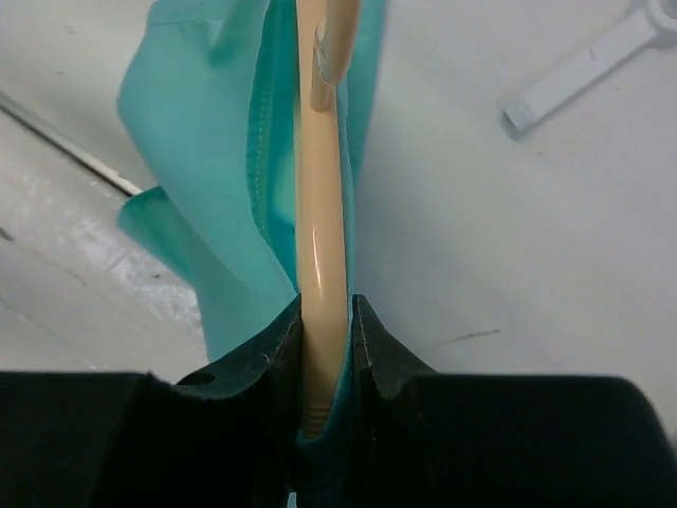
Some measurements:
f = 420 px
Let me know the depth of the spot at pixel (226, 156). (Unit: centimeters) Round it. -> Roughly 25 cm
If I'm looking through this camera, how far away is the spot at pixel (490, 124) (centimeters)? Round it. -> Roughly 40 cm
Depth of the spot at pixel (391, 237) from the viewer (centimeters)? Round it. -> Roughly 40 cm
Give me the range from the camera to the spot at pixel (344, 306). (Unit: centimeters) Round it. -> Roughly 12 cm
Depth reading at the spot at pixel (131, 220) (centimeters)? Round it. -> Roughly 38 cm
